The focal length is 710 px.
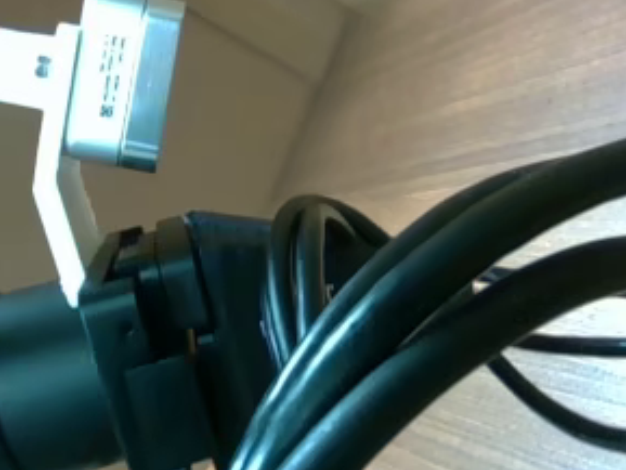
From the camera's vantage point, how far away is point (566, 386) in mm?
408

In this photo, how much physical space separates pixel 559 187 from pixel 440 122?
1.903 ft

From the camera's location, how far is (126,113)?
6.43 inches

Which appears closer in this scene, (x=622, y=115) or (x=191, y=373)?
(x=191, y=373)

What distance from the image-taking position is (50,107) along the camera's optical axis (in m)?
0.160

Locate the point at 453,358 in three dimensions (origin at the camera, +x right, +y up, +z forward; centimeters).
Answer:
(1.4, -1.2, 7.1)

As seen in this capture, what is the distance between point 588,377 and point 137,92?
0.324 m

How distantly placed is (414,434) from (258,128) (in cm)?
51.9

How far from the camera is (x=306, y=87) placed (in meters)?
0.935

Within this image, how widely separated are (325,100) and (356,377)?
0.849 m

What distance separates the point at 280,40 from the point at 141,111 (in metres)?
0.782

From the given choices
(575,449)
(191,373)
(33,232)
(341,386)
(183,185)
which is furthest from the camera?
(183,185)

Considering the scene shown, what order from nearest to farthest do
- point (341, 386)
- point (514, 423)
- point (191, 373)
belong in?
point (341, 386), point (191, 373), point (514, 423)

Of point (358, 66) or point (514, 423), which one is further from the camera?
point (358, 66)

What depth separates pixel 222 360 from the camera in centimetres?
16.4

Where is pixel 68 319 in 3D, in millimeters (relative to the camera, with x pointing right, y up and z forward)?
(-63, -22, 175)

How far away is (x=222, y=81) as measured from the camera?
887 mm

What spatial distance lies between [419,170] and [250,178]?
12.62 inches

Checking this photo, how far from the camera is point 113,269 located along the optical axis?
6.71 inches

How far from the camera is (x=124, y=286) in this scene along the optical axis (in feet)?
0.493

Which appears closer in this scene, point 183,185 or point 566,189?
point 566,189

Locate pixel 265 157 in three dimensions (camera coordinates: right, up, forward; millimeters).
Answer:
(-64, 100, 917)

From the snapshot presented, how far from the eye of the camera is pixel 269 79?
35.95 inches
